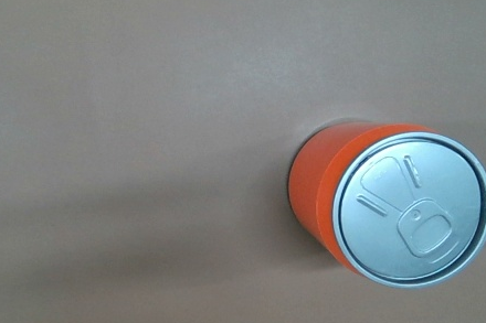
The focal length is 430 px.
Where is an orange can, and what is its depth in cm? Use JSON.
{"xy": [393, 196], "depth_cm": 43.5}
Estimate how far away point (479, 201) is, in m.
0.437
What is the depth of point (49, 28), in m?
0.605
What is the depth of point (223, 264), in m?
0.661
